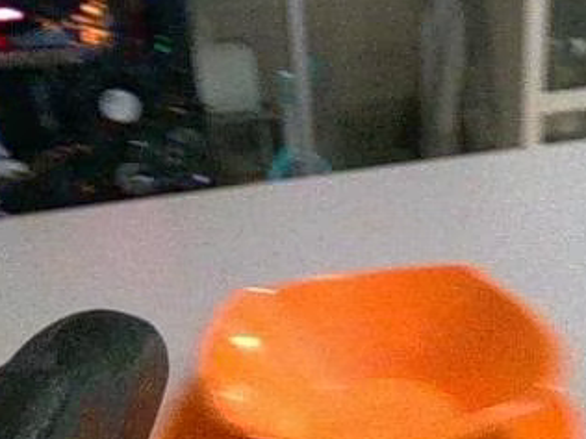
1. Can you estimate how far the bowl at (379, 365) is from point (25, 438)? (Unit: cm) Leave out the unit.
36.7
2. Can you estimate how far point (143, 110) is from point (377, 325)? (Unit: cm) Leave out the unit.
75.5
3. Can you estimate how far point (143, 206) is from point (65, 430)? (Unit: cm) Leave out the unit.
77.2
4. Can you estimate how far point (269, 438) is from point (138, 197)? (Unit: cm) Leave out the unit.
87.0
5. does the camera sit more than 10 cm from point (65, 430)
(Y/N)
N
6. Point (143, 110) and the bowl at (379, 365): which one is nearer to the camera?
bowl at (379, 365)
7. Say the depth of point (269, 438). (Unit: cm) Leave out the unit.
28.5
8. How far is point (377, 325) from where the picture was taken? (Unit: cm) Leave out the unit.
43.1
